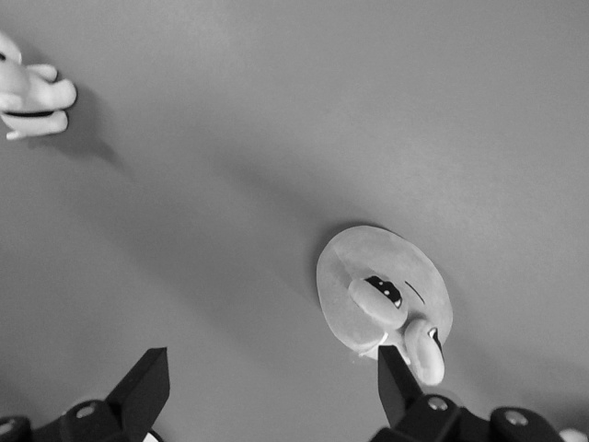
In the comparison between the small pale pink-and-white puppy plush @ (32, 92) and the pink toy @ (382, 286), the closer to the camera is the pink toy.
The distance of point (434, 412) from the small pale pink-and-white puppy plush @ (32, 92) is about 67.5 centimeters.
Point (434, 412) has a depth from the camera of 10.0 centimeters.
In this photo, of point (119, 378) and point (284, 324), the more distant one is point (119, 378).
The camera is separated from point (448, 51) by 46.6 centimeters.
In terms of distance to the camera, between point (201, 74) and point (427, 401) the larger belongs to point (201, 74).
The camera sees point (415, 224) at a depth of 50.0 centimeters.
